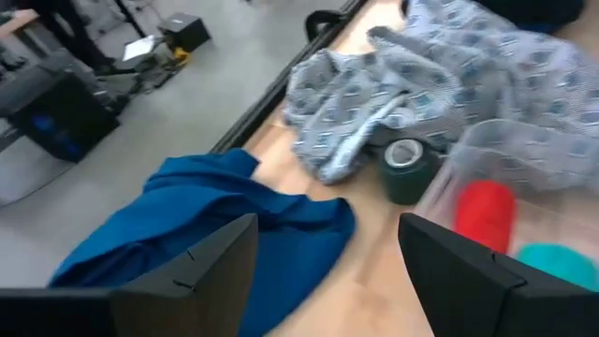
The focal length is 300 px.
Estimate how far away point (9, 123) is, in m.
1.76
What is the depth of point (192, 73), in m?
2.89
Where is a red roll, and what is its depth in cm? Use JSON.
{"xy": [485, 212], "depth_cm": 22.9}
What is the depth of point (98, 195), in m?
1.91
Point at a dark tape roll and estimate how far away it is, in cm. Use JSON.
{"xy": [410, 163], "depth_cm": 27.0}
